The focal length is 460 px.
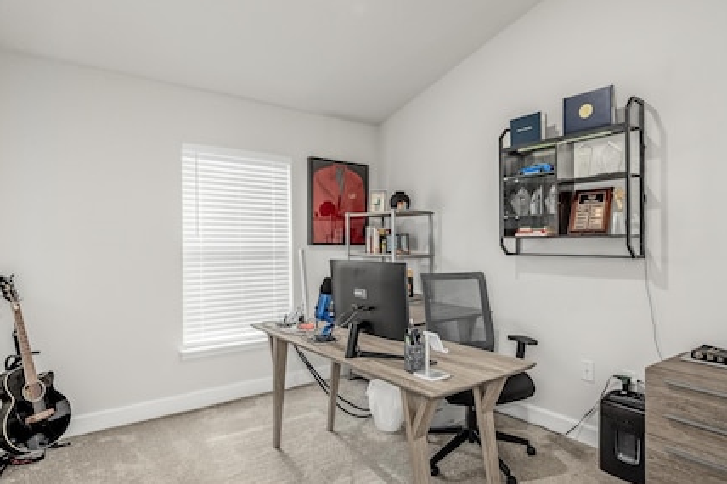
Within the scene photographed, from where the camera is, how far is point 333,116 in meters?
4.34

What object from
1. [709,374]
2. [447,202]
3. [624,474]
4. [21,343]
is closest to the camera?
[709,374]

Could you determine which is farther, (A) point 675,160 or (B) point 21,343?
(B) point 21,343

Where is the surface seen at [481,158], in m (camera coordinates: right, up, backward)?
(0.93, 0.65, -3.50)

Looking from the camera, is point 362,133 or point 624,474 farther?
point 362,133

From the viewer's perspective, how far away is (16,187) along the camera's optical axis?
9.80ft

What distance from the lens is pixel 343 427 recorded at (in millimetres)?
3177

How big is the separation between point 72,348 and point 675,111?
13.0 feet

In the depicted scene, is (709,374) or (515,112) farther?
(515,112)

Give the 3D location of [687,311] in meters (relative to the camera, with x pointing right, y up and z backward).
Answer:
(1.75, -0.37, -2.36)

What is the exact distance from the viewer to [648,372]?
6.78 ft

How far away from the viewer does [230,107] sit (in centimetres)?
378

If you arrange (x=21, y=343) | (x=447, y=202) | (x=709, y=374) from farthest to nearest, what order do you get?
(x=447, y=202) > (x=21, y=343) > (x=709, y=374)

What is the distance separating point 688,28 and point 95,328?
406cm

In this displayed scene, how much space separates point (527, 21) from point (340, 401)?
3.19 metres

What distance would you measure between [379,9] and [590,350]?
2572 millimetres

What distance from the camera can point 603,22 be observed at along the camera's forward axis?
8.88ft

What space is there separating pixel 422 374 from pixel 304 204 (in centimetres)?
259

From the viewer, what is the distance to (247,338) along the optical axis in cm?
388

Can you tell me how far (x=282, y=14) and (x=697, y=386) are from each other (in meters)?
3.02

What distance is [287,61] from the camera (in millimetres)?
3385

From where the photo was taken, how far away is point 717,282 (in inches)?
88.6

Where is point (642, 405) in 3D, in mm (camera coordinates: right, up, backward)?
(1486, -862, -2340)
